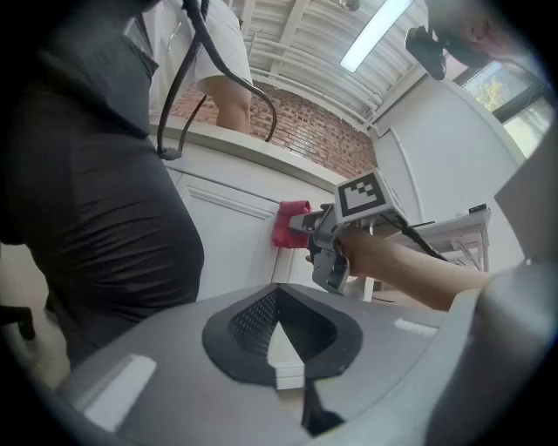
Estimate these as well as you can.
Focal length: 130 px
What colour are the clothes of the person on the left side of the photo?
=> Black or dark grey
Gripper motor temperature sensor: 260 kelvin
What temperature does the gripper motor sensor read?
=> The gripper motor sensor reads 260 kelvin.
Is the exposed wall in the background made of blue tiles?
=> No, it's reddish brick
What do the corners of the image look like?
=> Dark, from a wide fisheye view
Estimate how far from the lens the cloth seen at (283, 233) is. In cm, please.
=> Approximately 26.1 cm.
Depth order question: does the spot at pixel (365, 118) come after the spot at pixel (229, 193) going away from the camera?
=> Yep.
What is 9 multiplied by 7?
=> 63
